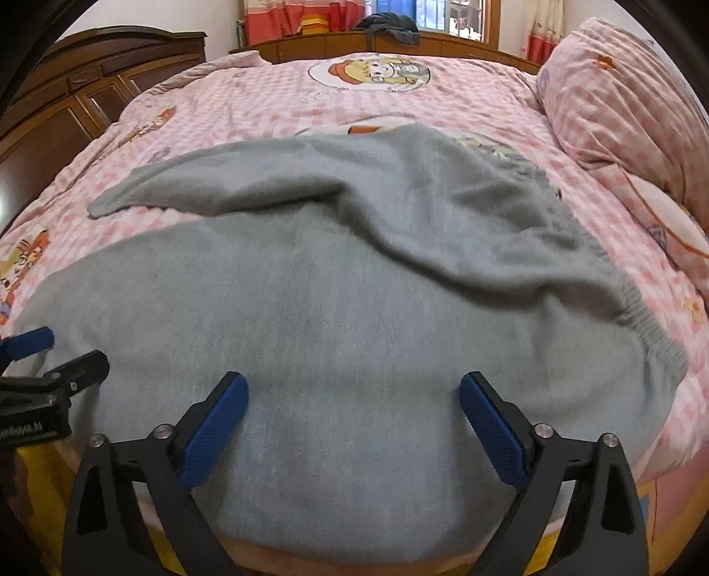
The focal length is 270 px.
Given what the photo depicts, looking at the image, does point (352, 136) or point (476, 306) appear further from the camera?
point (352, 136)

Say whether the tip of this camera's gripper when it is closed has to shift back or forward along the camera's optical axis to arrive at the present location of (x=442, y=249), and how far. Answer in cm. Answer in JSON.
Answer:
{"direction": "forward", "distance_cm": 2.4}

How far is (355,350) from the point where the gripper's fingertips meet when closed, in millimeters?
19

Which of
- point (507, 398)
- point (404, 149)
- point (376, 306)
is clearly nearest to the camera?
point (507, 398)

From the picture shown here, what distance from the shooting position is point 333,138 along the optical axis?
0.292m

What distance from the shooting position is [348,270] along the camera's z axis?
14.6cm

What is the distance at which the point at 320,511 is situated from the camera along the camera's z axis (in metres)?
0.079

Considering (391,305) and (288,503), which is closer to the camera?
(288,503)

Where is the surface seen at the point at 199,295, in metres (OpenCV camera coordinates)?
(-0.090, -0.001, 0.138)

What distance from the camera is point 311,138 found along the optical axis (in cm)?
29.2

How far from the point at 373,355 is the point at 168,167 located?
378mm

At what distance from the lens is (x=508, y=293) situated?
128mm

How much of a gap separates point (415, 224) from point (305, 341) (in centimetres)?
10.8

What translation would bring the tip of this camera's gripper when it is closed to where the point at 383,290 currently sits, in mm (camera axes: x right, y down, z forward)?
(13, -40, 10)

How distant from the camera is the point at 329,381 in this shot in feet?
0.358

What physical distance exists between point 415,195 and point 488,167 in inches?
2.71

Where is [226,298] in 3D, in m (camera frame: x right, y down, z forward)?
(-0.069, 0.001, 0.135)

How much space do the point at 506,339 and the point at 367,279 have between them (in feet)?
0.254

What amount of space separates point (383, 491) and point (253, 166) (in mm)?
306

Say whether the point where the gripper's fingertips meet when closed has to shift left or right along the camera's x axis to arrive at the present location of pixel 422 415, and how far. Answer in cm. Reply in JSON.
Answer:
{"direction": "right", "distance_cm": 2.6}

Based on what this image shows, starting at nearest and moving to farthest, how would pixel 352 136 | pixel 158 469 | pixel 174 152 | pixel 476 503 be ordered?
pixel 158 469 → pixel 476 503 → pixel 352 136 → pixel 174 152

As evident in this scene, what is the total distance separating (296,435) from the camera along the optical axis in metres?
0.096

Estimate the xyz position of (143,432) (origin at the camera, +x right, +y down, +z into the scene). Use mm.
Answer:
(-103, 66, 90)

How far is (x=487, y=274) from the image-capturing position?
0.431 ft

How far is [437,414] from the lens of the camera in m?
0.102

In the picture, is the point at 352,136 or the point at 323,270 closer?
the point at 323,270

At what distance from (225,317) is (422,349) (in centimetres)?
9.8
